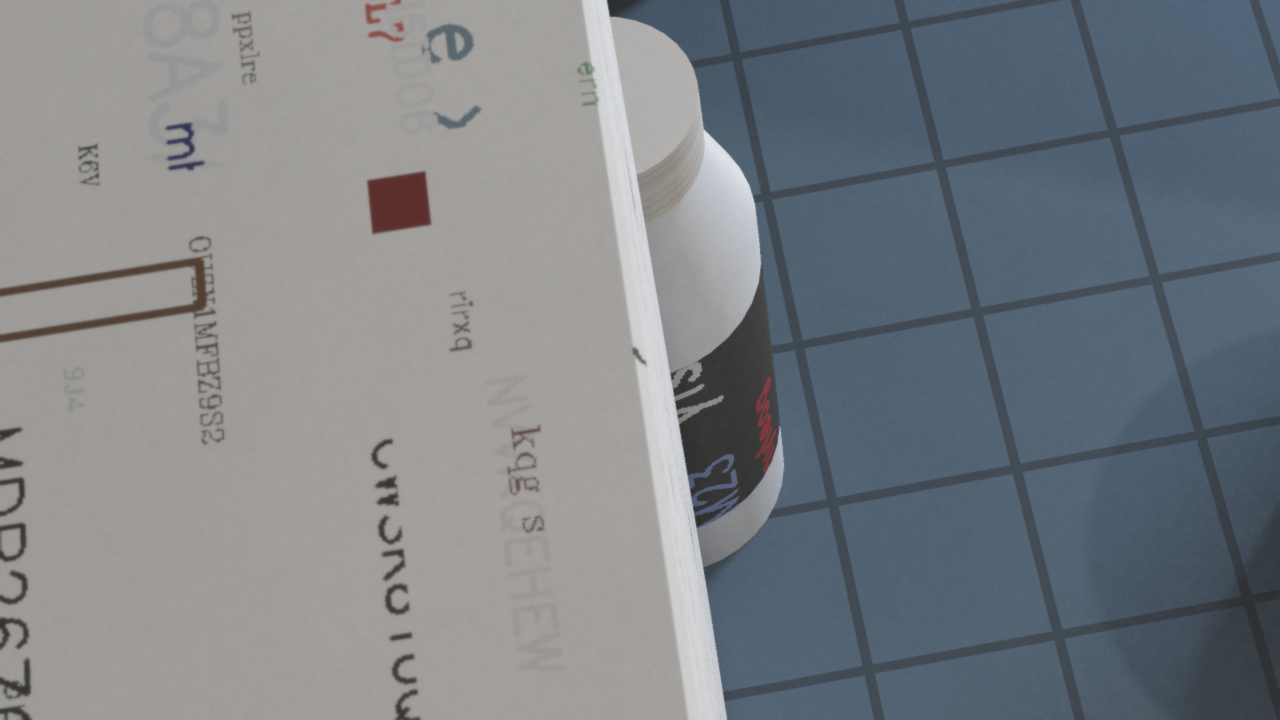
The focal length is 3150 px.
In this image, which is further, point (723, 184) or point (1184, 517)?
point (1184, 517)

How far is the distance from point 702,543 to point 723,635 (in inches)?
0.64

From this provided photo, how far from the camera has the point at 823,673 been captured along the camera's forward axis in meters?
0.539

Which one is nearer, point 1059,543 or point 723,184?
point 723,184

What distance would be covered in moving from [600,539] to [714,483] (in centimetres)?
29.7

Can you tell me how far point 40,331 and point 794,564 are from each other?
315mm

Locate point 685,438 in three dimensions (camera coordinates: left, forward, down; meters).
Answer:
(-0.007, 0.511, 0.013)

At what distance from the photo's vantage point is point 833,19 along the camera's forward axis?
60.8 cm

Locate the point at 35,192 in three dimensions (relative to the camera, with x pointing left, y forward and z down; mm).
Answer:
(48, 252, -13)

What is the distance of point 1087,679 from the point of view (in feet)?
1.750

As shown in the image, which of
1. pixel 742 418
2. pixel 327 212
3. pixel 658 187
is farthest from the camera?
pixel 742 418

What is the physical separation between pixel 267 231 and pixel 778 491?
31.4 cm

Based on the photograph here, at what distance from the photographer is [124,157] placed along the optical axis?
0.253m

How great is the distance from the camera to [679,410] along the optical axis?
50.3 centimetres

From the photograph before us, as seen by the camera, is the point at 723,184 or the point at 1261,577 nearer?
the point at 723,184

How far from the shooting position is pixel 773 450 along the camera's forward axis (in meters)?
0.542

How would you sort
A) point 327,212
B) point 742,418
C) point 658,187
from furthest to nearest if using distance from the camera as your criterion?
point 742,418
point 658,187
point 327,212

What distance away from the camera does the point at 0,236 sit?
25.0cm

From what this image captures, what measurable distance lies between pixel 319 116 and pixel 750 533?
0.305m

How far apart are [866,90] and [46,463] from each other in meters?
0.375

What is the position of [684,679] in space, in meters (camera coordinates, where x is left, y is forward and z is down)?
(-0.003, 0.225, 0.023)

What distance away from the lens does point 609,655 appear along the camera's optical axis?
8.93 inches

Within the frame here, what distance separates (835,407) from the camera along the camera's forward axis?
565 mm
